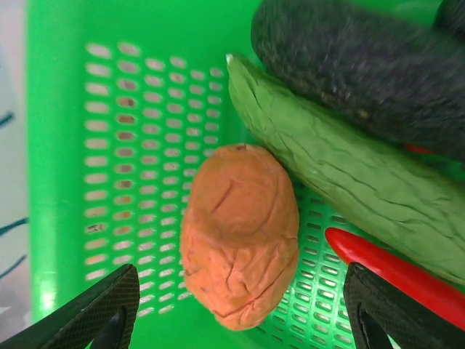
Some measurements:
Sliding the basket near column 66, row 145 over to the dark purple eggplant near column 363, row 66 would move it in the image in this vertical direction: up.
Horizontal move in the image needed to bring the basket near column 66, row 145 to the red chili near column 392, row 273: right.
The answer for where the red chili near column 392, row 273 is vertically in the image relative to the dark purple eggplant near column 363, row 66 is down.
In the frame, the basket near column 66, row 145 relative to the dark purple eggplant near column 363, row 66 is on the left.
